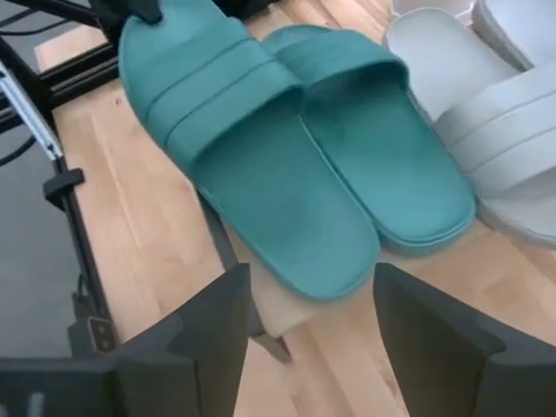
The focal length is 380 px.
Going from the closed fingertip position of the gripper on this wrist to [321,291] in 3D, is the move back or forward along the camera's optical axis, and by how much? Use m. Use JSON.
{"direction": "forward", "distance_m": 0.148}

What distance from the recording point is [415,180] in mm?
295

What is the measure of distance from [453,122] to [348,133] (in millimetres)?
83

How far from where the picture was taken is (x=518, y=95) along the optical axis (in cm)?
26.9

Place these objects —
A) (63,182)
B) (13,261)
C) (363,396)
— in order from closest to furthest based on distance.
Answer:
(363,396) → (63,182) → (13,261)

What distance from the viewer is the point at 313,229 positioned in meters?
0.273

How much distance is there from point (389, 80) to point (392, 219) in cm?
13.2

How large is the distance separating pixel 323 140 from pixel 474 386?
0.259 meters

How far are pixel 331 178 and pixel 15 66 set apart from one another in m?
0.559

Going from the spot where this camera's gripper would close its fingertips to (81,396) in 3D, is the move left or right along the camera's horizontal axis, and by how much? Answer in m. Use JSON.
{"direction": "left", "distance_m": 0.031}

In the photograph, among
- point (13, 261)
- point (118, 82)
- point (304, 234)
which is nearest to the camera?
point (304, 234)

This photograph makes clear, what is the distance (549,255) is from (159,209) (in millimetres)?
483

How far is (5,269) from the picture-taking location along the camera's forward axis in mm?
1470

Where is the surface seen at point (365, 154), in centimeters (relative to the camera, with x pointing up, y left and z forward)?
(4.4, -7.2, 31.2)

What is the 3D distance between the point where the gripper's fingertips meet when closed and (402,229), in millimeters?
185

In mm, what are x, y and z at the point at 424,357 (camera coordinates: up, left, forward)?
(-31, -30, 77)

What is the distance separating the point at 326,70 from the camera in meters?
0.296

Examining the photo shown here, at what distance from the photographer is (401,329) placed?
0.087m

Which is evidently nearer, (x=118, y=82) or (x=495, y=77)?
(x=495, y=77)

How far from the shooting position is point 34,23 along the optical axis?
624mm

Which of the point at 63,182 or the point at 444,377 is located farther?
the point at 63,182

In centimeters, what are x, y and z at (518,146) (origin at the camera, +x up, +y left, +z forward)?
(4.4, -17.1, 26.5)

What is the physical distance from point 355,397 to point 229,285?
35.2cm

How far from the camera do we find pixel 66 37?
0.730 m

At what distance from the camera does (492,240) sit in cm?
43.2

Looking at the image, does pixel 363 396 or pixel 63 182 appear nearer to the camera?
pixel 363 396

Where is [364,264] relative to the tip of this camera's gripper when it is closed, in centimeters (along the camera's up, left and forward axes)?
(-1.9, -4.7, 15.0)
